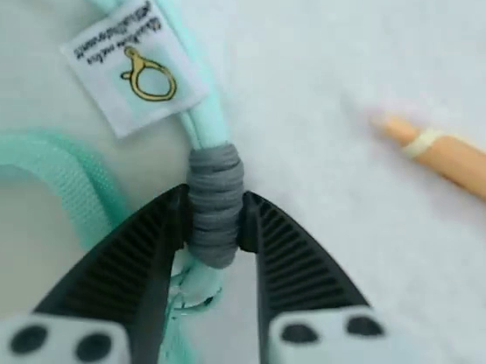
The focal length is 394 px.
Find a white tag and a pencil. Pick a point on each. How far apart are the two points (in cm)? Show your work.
White tag: pixel (134, 67), depth ~ 12.6 cm
Pencil: pixel (451, 164), depth ~ 13.0 cm
Gap across the image ~ 10.8 cm
Depth gap = 13.0 - 12.6 = 0.4 cm
Distance = sqrt(gap across the image**2 + depth gap**2) = sqrt(10.8**2 + 0.4**2) = 10.8 cm
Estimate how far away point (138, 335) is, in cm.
8.1
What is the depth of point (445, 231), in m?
0.145
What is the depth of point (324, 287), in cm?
9.0
